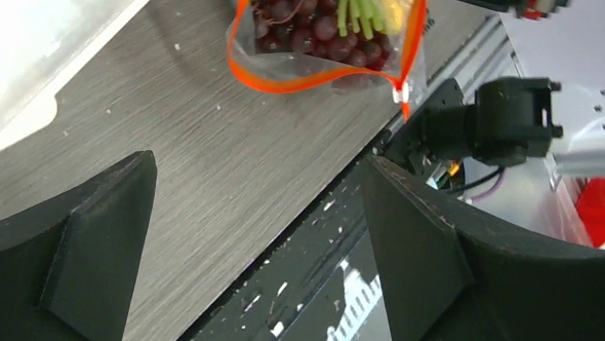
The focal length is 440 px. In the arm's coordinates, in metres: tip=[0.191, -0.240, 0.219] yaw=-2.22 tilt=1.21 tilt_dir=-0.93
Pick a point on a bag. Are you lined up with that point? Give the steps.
Bag: pixel (326, 29)
Spot straight below the gripper: (85, 191)
Offset right in the image ≈ 0.144 m
Offset up in the image ≈ 0.124 m
Image right, in the arm's axes = (cos(yaw), sin(yaw)) = (cos(-2.22), sin(-2.22)) = (-0.605, -0.797)
Image up, in the arm's axes = (-sin(yaw), cos(yaw)) = (0.797, -0.605)
Move = offset right · image right + offset up · image up = 0.144 · (-0.605, -0.797) + 0.124 · (0.797, -0.605) = (0.012, -0.190) m
Goal = tip + move = (0.191, -0.240) + (0.012, -0.190) = (0.203, -0.430) m
Length of the move = √(0.012² + (-0.190)²) = 0.190 m
Lined up (within 0.02 m)? 0.190 ≥ 0.02, so no
